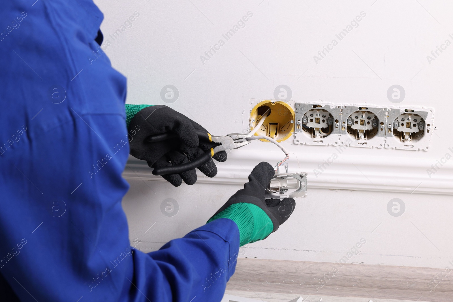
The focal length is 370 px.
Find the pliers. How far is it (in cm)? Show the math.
Location: (203, 158)
Edges: (153, 170), (248, 135)
Apparent size = sqrt((248 - 153)**2 + (170 - 135)**2) = 101 px
Physical size ~ 14.5 cm
Distance = focal length * physical size / apparent size = 370 * 14.5 / 101 = 53.1 cm
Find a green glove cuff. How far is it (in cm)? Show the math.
Location: (248, 221)
Edges: (223, 210), (271, 232)
Apparent size = sqrt((271 - 223)**2 + (232 - 210)**2) = 53 px
Physical size ~ 7.1 cm
Distance = focal length * physical size / apparent size = 370 * 7.1 / 53 = 49.6 cm
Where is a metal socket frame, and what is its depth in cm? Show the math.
Location: (382, 126)
Edges: (295, 122), (432, 129)
Apparent size = sqrt((432 - 295)**2 + (129 - 122)**2) = 137 px
Physical size ~ 22.6 cm
Distance = focal length * physical size / apparent size = 370 * 22.6 / 137 = 61.0 cm
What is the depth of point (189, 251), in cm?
40.7
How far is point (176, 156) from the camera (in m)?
0.558
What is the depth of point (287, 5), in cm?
56.1
